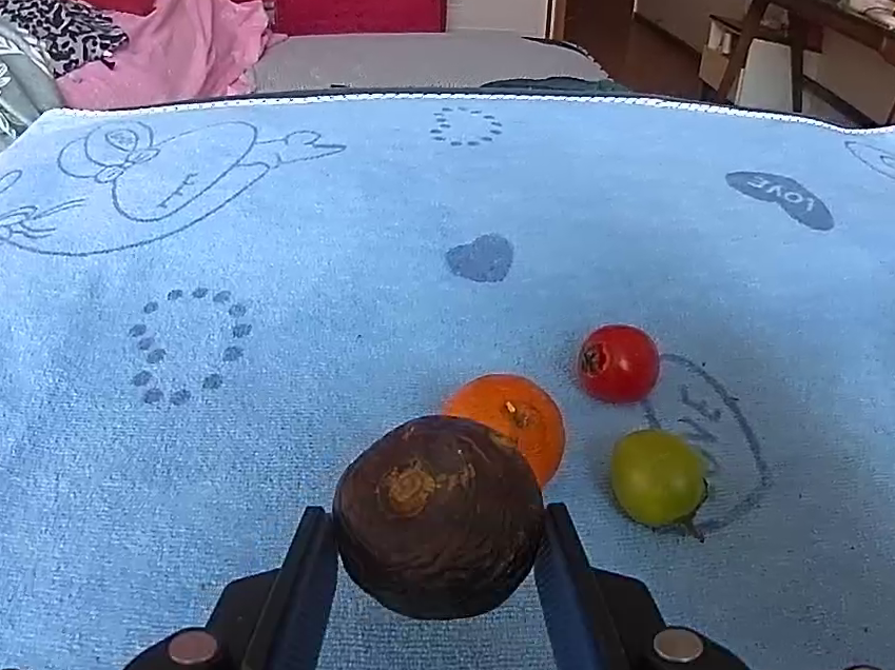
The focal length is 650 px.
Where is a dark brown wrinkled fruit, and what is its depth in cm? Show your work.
Location: (439, 506)
Edges: (335, 517), (542, 517)
Apparent size = 542 - 335 = 207 px
Real size ≈ 3.8 cm
Distance = focal length · real size / apparent size = 650 · 3.8 / 207 = 11.9 cm
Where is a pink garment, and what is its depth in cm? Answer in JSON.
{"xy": [198, 44], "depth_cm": 143.2}
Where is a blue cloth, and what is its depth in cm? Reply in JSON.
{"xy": [86, 406], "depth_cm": 21.0}
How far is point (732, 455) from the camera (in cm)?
21.0
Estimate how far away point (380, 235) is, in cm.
29.5
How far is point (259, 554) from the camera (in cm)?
17.4
